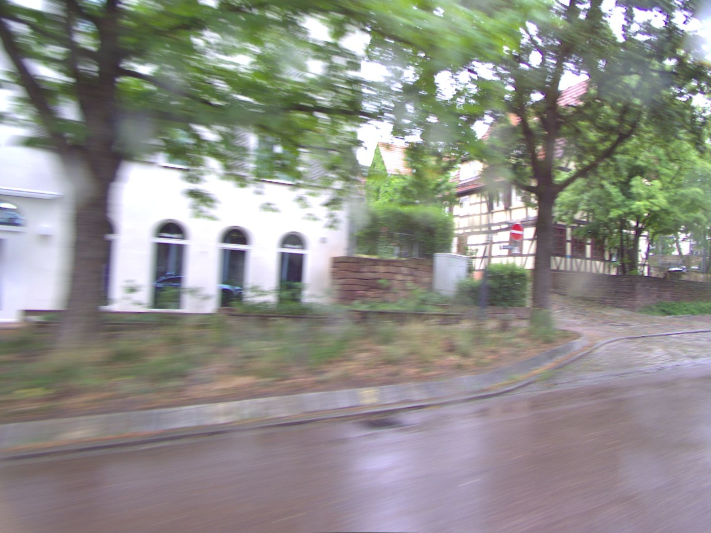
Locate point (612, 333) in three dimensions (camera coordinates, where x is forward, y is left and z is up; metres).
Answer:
(10.88, -6.52, -1.63)

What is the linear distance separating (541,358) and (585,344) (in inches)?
89.2

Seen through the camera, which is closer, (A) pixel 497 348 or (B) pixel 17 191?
(A) pixel 497 348

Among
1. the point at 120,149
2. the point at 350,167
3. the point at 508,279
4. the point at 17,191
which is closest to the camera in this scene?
the point at 120,149

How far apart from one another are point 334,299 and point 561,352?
6247mm

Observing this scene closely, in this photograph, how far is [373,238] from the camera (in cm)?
1416

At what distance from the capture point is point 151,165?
12058 mm

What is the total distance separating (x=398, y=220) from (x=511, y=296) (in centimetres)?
458

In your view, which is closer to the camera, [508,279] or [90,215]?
[90,215]

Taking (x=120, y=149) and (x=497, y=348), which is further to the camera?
(x=497, y=348)

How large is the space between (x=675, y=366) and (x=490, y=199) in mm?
4127

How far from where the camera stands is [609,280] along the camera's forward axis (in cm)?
1832

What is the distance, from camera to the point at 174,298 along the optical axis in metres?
12.3

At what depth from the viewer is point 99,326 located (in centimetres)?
617

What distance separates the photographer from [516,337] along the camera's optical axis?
305 inches

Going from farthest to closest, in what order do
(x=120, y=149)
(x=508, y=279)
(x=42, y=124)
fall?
(x=508, y=279), (x=120, y=149), (x=42, y=124)

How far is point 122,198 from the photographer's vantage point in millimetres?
11768

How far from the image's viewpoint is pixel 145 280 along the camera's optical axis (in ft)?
39.4

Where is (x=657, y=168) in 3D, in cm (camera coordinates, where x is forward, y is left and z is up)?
(1587, -1120, 348)

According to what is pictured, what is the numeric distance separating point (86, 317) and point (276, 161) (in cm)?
463

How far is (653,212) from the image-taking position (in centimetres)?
1712

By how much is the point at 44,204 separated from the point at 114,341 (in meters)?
7.65

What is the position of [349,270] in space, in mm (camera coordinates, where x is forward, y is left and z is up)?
(12810, 151, -118)
